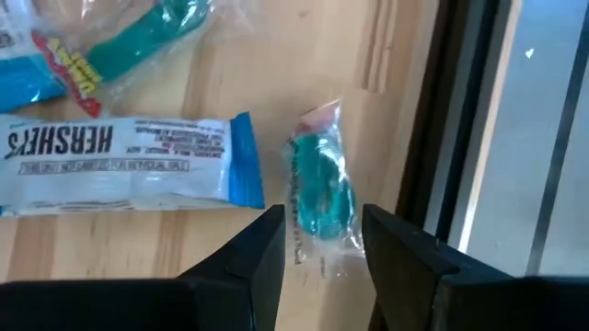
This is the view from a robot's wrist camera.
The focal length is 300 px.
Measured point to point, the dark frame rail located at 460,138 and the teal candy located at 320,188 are 6.1 cm apart.
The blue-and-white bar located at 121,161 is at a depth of 8.8 cm.
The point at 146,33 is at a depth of 9.5 cm.
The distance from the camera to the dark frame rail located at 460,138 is 12.1 cm.
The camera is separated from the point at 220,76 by 11.2 cm.
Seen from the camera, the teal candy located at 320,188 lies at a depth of 11.4 cm.
